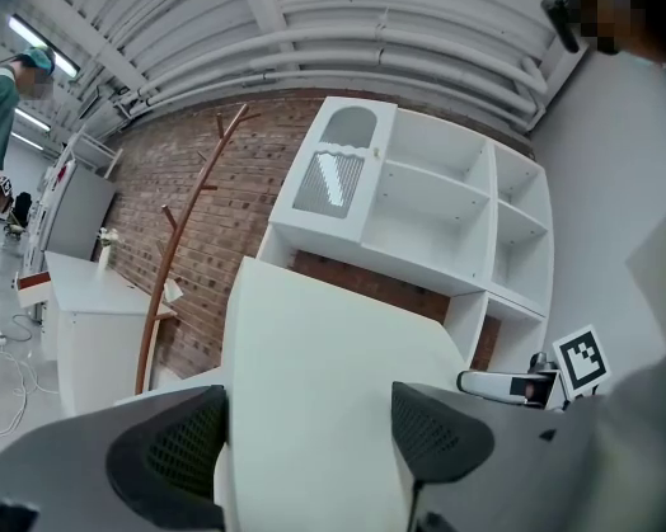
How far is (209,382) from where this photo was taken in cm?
39.2

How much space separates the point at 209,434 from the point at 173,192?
1.664 meters

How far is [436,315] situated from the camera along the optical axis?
31.13 inches

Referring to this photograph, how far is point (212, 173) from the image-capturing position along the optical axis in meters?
1.099

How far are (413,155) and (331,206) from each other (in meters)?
0.619

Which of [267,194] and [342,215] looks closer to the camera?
[342,215]

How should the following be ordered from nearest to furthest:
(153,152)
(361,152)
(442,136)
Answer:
(361,152)
(442,136)
(153,152)

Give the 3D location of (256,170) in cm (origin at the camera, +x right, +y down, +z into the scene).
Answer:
(-44.5, -58.6, 105.7)

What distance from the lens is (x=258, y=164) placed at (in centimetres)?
106.7

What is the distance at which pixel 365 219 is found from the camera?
0.565m

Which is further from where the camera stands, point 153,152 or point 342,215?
point 153,152

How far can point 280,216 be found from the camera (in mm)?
596

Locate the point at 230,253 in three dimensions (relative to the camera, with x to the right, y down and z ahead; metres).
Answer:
(-0.542, -0.078, 0.942)

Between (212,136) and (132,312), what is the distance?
4.523 feet

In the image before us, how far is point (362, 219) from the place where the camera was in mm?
566

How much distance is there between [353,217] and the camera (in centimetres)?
57.0

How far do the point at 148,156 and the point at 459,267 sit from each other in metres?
2.624
